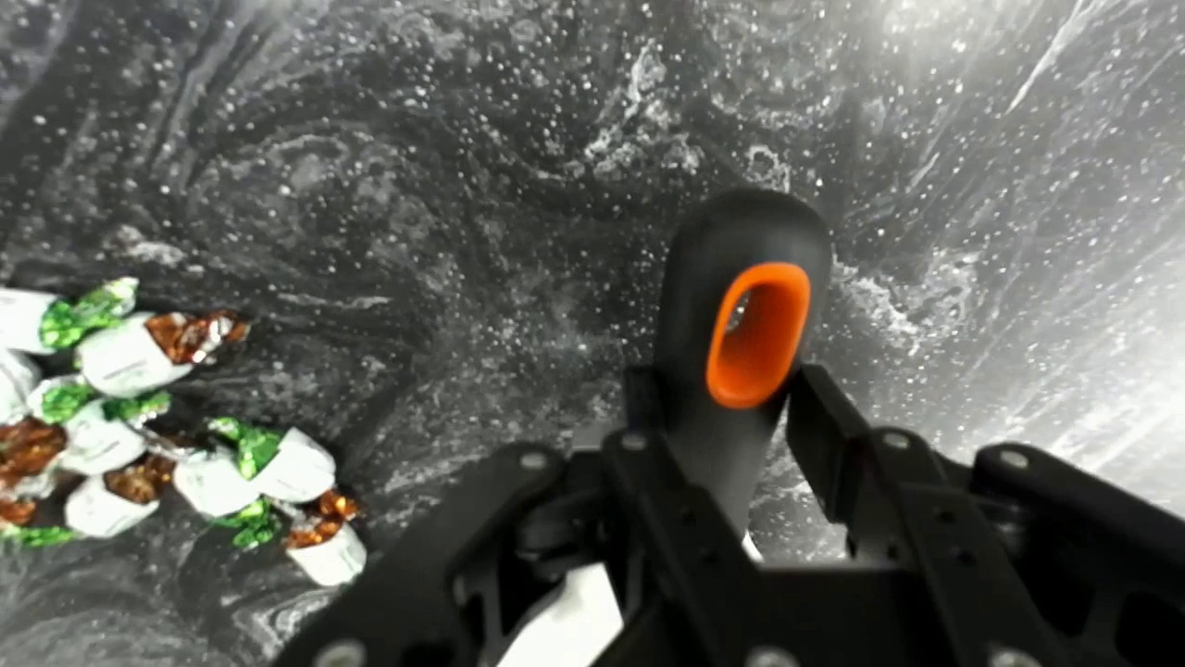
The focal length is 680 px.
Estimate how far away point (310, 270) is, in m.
0.181
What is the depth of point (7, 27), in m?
0.146
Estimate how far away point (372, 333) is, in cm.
19.3
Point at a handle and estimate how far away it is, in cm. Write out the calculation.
Pixel: (751, 246)
Endpoints: (658, 328), (791, 374)
Apparent size = √((791 − 658)² + (374 − 328)²) = 141 px
True size ≈ 3.2 cm
Depth = focal length × true size ÷ apparent size = 680 × 3.2 ÷ 141 = 15.4 cm
